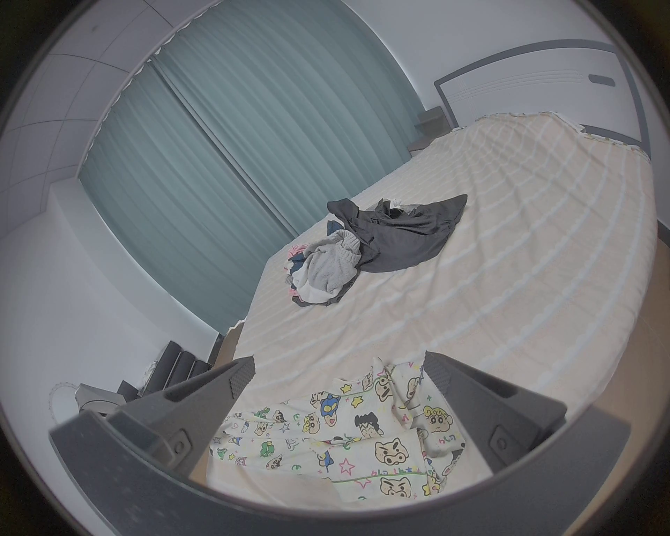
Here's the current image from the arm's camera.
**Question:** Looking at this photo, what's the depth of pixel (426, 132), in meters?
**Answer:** The depth is 1.358 m.

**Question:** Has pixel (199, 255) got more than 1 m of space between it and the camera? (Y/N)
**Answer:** Y

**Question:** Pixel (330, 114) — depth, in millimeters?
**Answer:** That's 1204 mm.

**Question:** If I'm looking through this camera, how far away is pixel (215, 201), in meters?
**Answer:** It's 1.389 m away.

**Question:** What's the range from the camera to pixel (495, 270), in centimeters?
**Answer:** 29.0 cm.

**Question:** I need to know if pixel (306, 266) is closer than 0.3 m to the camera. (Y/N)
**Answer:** N

